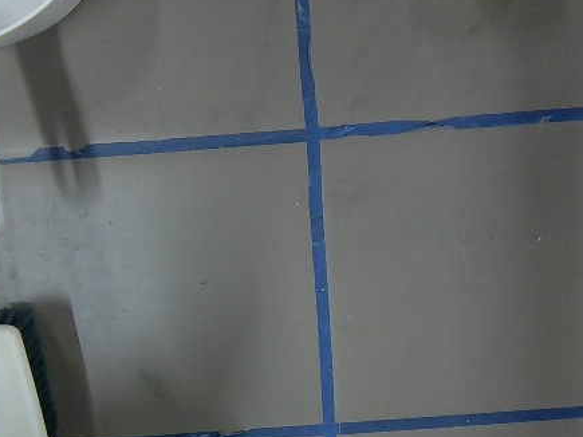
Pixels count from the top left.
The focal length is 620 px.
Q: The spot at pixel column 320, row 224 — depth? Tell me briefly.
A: Roughly 48.5 cm from the viewpoint.
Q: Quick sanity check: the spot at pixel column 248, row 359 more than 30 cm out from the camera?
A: Yes.
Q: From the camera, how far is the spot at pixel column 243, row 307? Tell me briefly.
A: It's roughly 49.2 cm from the lens.
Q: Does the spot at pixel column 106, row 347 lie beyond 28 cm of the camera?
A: Yes.
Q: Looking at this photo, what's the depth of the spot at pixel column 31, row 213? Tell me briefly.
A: I'd say 48.4 cm.
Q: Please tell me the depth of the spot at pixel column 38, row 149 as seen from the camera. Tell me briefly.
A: It's roughly 47.9 cm from the lens.
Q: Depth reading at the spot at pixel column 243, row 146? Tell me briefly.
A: Looks like 47.9 cm.
